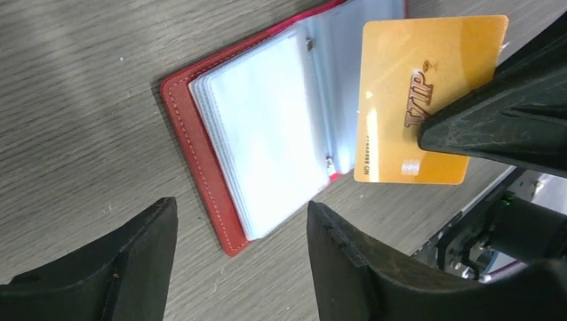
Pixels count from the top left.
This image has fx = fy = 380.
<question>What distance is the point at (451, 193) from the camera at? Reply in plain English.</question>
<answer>Maybe 0.377 m.</answer>
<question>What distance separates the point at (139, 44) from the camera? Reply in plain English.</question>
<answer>Around 0.143 m.</answer>
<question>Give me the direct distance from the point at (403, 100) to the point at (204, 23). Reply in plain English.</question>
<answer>roughly 0.094 m</answer>
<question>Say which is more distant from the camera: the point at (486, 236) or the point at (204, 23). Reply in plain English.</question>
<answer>That would be the point at (486, 236).</answer>
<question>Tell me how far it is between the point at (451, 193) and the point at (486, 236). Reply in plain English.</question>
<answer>That's roughly 0.095 m.</answer>
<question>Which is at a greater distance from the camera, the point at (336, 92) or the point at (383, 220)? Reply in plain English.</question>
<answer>The point at (383, 220) is the more distant one.</answer>
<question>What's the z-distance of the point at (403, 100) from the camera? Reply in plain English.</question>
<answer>0.177 m, roughly.</answer>
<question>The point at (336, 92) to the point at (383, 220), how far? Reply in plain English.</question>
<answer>Somewhere around 0.140 m.</answer>
